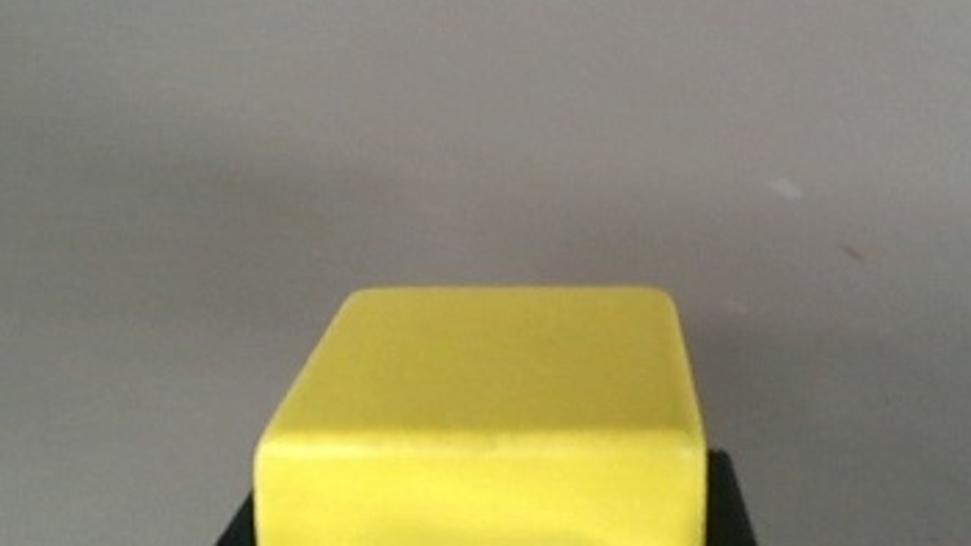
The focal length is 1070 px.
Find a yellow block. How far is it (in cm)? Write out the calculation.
Pixel: (478, 461)
Endpoints: (257, 533), (702, 533)
Apparent span = 702 - 257 = 445 px
Actual span: about 4.9 cm
Distance = focal length * actual span / apparent span = 1070 * 4.9 / 445 = 11.8 cm
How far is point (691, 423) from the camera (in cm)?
12.3
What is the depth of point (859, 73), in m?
0.251
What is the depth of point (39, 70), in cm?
26.3
